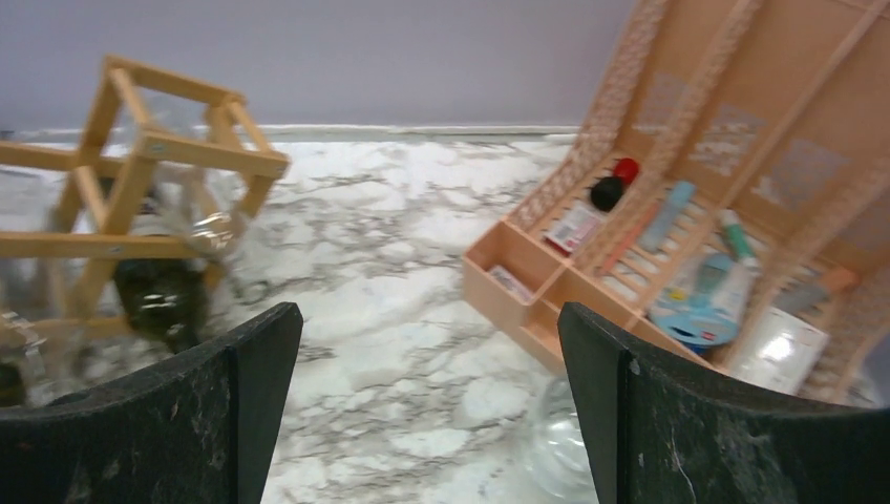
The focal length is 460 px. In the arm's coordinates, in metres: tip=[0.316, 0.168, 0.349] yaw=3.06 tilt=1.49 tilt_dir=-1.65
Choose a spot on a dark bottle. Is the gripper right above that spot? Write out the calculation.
Dark bottle: at (159, 284)
Spot straight below the gripper: (452, 482)
Offset right in the picture ~ -0.270 m
Offset up in the picture ~ 0.151 m
Picture right, in the arm's axes = (cos(yaw), sin(yaw)) = (cos(3.06), sin(3.06)) = (-0.997, 0.082)
Picture up, in the arm's axes = (-sin(yaw), cos(yaw)) = (-0.082, -0.997)
Move = offset right * picture right + offset up * picture up = -0.270 * (-0.997, 0.082) + 0.151 * (-0.082, -0.997) = (0.257, -0.173) m
Goal = tip + move = (0.316, 0.168) + (0.257, -0.173) = (0.573, -0.005) m
Distance to move = sqrt(0.257**2 + (-0.173)**2) = 0.310 m
Lined up (within 0.02 m)? 0.310 >= 0.02, so no
